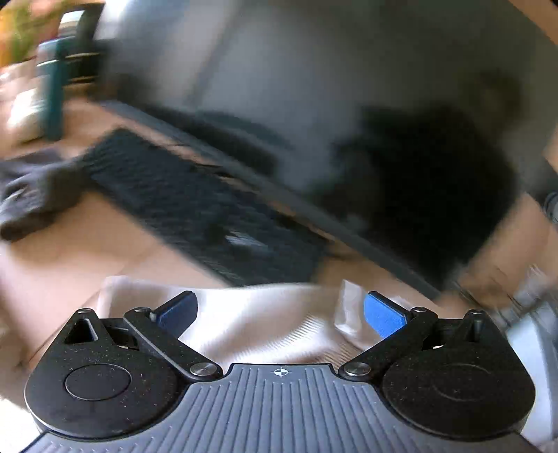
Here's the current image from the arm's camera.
How far into the scene is the point at x=218, y=265, counting from the camera? (in meters)
0.304
Determine whether the point at x=339, y=265 or the tan wooden desk seen at x=70, y=258 is closer to the camera.
tan wooden desk seen at x=70, y=258
Looking at this photo, is the grey monitor seen at x=279, y=70 or the dark keyboard seen at x=195, y=206 farther from where the picture was taken?
dark keyboard
Give me the depth of the point at x=348, y=81. (in meters)
0.249
